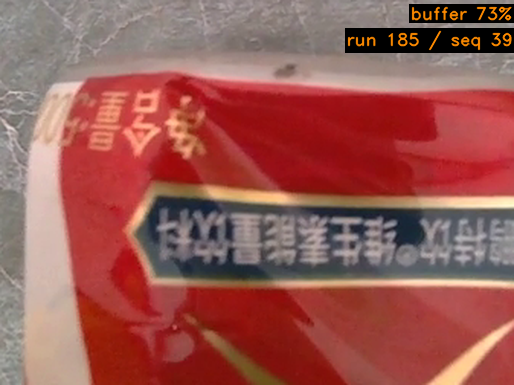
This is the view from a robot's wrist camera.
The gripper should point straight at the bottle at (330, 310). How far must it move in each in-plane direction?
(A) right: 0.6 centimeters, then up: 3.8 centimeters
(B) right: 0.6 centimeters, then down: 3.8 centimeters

(A)

